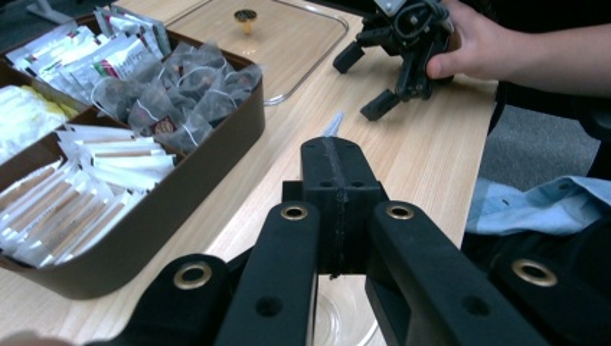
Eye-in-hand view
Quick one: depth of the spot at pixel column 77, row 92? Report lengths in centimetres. 31.5 cm
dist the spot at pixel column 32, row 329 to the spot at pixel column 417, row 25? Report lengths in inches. 15.8 in
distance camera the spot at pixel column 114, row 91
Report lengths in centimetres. 27.7 cm
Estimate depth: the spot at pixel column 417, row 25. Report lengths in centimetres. 30.0 cm
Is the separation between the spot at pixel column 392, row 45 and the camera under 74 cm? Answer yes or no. yes
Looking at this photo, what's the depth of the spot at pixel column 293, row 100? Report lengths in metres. 0.382 m
